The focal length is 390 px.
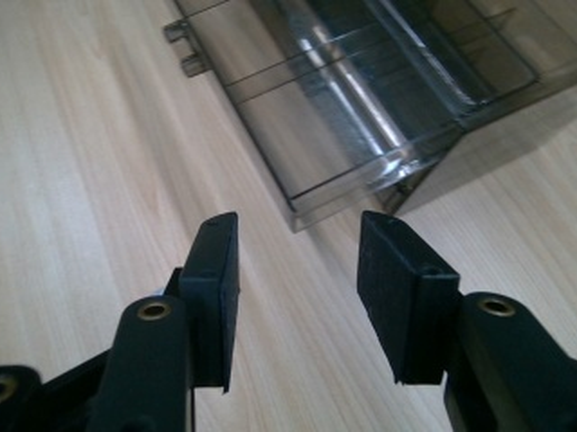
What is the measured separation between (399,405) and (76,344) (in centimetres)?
19.0

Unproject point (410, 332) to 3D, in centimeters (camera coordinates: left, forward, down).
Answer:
(-2.3, 7.5, 2.2)

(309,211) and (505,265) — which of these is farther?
(505,265)

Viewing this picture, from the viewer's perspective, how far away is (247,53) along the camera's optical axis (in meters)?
0.309

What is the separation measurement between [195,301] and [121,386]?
2.2cm

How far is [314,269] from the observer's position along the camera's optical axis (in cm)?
25.0

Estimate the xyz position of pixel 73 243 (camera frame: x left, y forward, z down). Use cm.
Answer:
(13.8, 24.3, 1.8)

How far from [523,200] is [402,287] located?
0.248 m

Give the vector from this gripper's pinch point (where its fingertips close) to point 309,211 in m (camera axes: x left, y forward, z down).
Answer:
(-0.006, 0.059, -0.008)

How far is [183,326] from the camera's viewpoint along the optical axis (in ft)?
0.206

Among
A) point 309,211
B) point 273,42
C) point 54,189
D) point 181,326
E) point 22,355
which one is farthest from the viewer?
point 273,42

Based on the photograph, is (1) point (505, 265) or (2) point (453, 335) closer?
(2) point (453, 335)

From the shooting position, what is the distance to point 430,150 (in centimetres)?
18.6

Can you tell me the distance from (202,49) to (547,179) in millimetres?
251

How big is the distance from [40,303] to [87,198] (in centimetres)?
7.1

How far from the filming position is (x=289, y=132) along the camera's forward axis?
28.5 cm

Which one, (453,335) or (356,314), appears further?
(356,314)

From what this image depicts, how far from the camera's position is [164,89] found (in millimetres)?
291

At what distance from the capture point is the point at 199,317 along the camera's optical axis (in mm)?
72

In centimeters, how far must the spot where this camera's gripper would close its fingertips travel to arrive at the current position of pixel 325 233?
14.8

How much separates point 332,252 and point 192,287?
190 millimetres

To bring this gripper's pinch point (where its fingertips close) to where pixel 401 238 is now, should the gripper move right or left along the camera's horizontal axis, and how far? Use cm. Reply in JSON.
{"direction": "right", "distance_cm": 2.2}

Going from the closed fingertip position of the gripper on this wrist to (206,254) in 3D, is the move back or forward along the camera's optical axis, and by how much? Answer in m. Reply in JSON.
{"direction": "back", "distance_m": 0.032}

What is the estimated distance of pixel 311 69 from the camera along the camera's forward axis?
1.007 feet

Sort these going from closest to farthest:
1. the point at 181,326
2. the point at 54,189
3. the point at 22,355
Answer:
the point at 181,326 < the point at 22,355 < the point at 54,189

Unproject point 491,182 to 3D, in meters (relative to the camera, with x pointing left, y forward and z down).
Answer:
(-0.142, 0.283, -0.023)

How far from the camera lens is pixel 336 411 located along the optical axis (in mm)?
222
